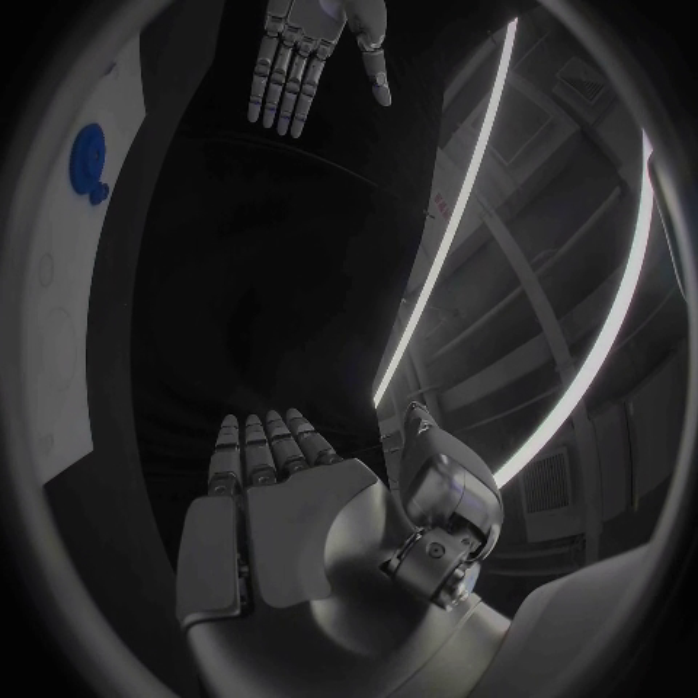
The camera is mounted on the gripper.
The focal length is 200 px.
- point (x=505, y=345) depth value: 2.0m
